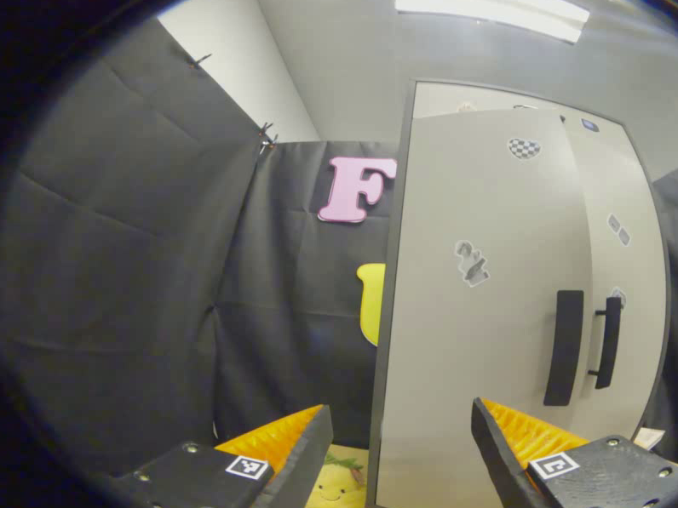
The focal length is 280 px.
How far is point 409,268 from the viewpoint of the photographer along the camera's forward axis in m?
0.39

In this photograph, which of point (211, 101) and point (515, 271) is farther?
point (211, 101)

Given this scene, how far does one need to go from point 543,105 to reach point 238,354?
1.34 meters

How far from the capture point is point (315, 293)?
1.01 meters

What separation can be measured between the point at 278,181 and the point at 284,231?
11.51 inches

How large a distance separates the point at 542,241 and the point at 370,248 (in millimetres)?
762

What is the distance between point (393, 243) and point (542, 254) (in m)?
0.22

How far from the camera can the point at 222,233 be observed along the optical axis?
108.4 cm

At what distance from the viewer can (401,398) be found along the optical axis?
13.40 inches

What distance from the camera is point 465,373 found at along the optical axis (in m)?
0.30

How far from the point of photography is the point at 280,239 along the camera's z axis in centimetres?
111.3

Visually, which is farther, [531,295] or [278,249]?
[278,249]

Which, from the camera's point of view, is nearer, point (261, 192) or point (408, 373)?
point (408, 373)

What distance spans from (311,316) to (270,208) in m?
0.55

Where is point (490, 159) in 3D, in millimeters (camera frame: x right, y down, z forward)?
(226, -175, 355)

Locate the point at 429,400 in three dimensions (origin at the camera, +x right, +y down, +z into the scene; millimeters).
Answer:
(118, 236, 318)

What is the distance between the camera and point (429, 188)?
405 mm

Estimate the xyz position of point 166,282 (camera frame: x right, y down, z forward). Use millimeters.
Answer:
(-595, 90, 789)

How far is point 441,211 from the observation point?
0.38 m

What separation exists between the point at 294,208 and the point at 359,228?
0.31 metres

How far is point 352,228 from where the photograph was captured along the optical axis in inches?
42.13
